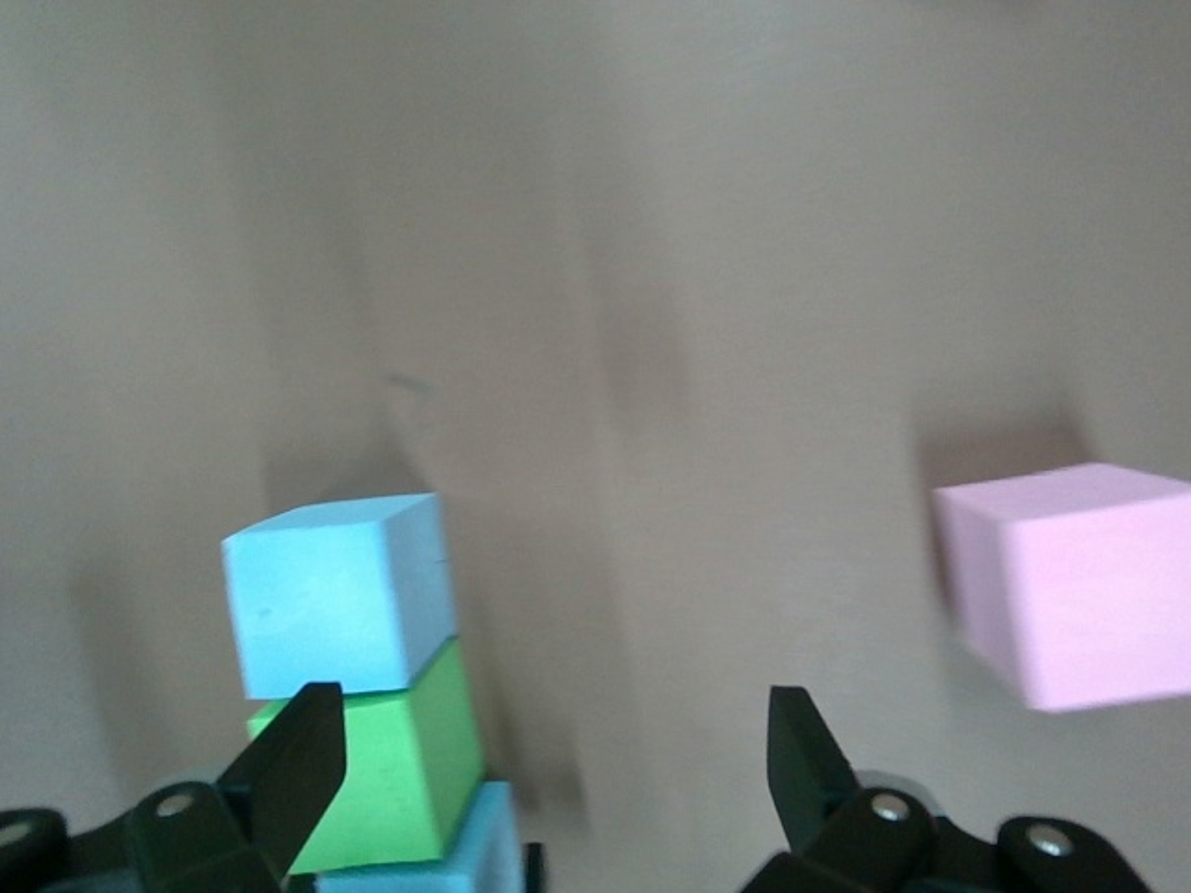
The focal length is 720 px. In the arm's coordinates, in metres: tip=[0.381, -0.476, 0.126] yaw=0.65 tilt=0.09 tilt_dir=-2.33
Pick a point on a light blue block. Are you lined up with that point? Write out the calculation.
Light blue block: pixel (337, 585)
Going straight down, the gripper lands at: (606, 571)
Error right in the image ≈ -0.087 m
Error up in the image ≈ 0.011 m
Image right, in the arm's axes = (cos(yaw), sin(yaw)) = (cos(0.65), sin(0.65)) = (0.796, 0.605)
Image up, in the arm's axes = (-sin(yaw), cos(yaw)) = (-0.605, 0.796)
Move = error right × image right + error up × image up = -0.087 × (0.796, 0.605) + 0.011 × (-0.605, 0.796) = (-0.076, -0.044) m
Target = tip + move = (0.381, -0.476) + (-0.076, -0.044) = (0.305, -0.520) m
Distance to move = √((-0.076)² + (-0.044)²) = 0.088 m
Lined up (within 0.02 m)? 0.088 ≥ 0.02, so no
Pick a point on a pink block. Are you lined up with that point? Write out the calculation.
Pink block: pixel (1069, 559)
Going straight down, the gripper lands at: (606, 571)
Error right in the image ≈ 0.148 m
Error up in the image ≈ 0.021 m
Image right, in the arm's axes = (cos(yaw), sin(yaw)) = (cos(0.65), sin(0.65)) = (0.796, 0.605)
Image up, in the arm's axes = (-sin(yaw), cos(yaw)) = (-0.605, 0.796)
Move = error right × image right + error up × image up = 0.148 × (0.796, 0.605) + 0.021 × (-0.605, 0.796) = (0.105, 0.106) m
Target = tip + move = (0.381, -0.476) + (0.105, 0.106) = (0.486, -0.370) m
Distance to move = √(0.105² + 0.106²) = 0.149 m
Lined up (within 0.02 m)? 0.149 ≥ 0.02, so no
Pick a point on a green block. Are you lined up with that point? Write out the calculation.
Green block: pixel (415, 758)
Going straight down, the gripper lands at: (606, 571)
Error right in the image ≈ -0.062 m
Error up in the image ≈ -0.051 m
Image right, in the arm's axes = (cos(yaw), sin(yaw)) = (cos(0.65), sin(0.65)) = (0.796, 0.605)
Image up, in the arm's axes = (-sin(yaw), cos(yaw)) = (-0.605, 0.796)
Move = error right × image right + error up × image up = -0.062 × (0.796, 0.605) + (-0.051) × (-0.605, 0.796) = (-0.018, -0.078) m
Target = tip + move = (0.381, -0.476) + (-0.018, -0.078) = (0.363, -0.554) m
Distance to move = √((-0.018)² + (-0.078)²) = 0.080 m
Lined up (within 0.02 m)? 0.080 ≥ 0.02, so no
